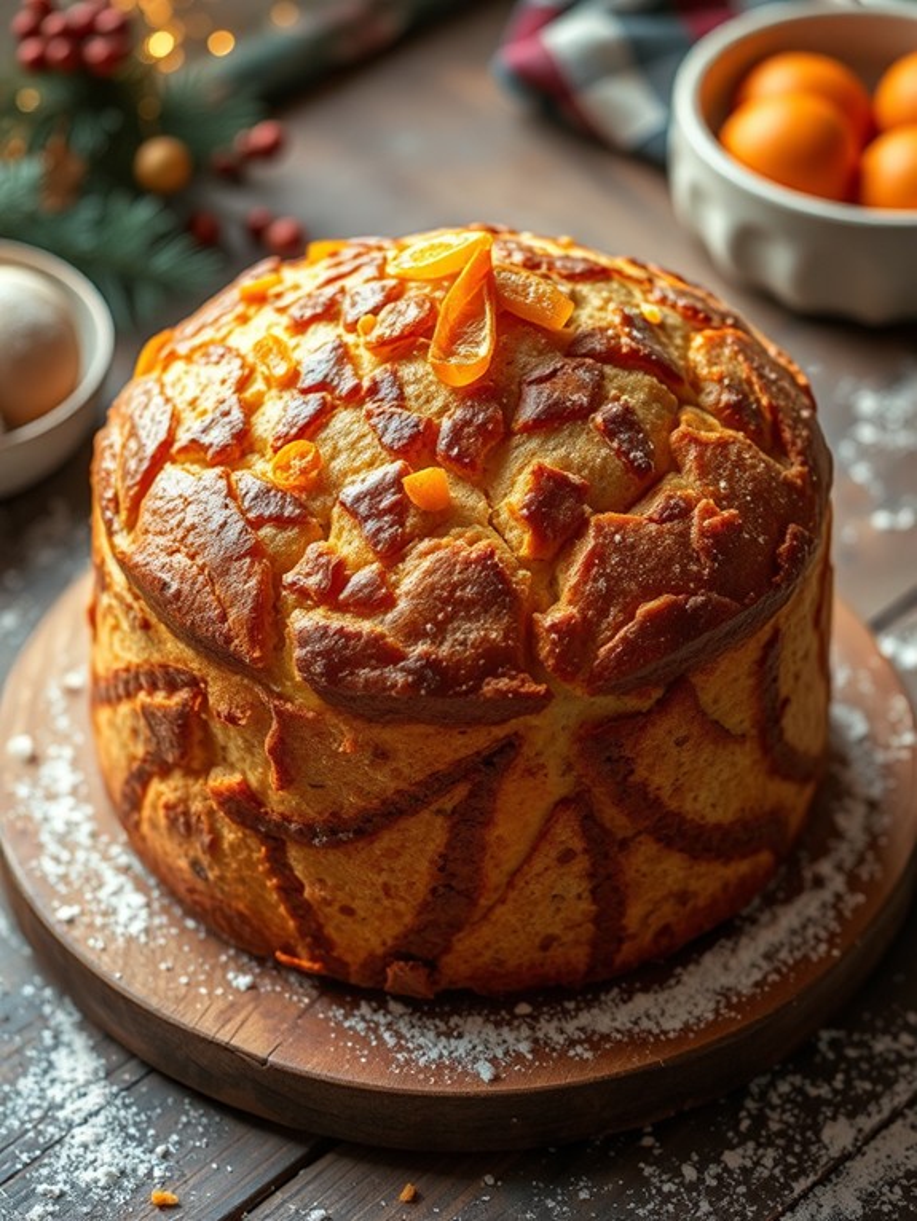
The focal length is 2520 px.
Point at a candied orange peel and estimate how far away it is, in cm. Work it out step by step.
Position in the image: (466, 324)
Opposite edges: (453, 384), (484, 246)
Size in pixels = sqrt((484 - 453)^2 + (384 - 246)^2) = 141 px
Actual size ≈ 3.8 cm
Distance from the camera = focal length * actual size / size in pixels = 2520 * 3.8 / 141 = 67.9 cm
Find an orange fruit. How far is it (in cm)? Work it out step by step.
Position in the image: (794, 142)
Opposite edges: (728, 117), (855, 166)
Size in pixels = sqrt((855 - 728)^2 + (166 - 117)^2) = 136 px
Actual size ≈ 5.2 cm
Distance from the camera = focal length * actual size / size in pixels = 2520 * 5.2 / 136 = 96.4 cm
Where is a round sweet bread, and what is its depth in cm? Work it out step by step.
Position in the image: (461, 609)
Opposite edges: (442, 233), (487, 992)
Size in pixels = sqrt((487 - 442)^2 + (992 - 233)^2) = 760 px
Actual size ≈ 20.2 cm
Distance from the camera = focal length * actual size / size in pixels = 2520 * 20.2 / 760 = 67.0 cm
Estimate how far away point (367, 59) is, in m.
1.164
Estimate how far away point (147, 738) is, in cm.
69.9
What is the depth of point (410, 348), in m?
0.675
